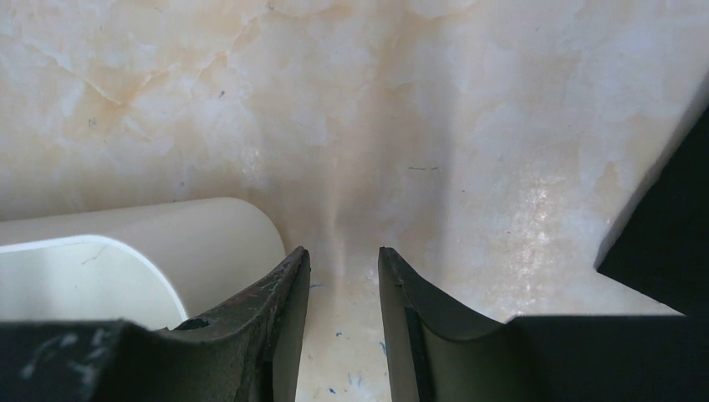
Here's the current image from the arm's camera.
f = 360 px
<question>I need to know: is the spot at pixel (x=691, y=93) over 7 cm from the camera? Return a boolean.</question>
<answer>true</answer>
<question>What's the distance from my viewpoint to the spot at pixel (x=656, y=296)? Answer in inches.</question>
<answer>5.4 in</answer>
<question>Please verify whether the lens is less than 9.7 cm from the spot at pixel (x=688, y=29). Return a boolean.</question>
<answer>false</answer>
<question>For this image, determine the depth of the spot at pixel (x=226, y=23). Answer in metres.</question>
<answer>0.169 m</answer>
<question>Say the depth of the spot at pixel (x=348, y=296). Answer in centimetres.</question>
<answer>18.0 cm</answer>
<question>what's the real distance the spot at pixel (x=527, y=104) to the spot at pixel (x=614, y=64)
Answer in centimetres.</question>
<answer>3.2 cm</answer>
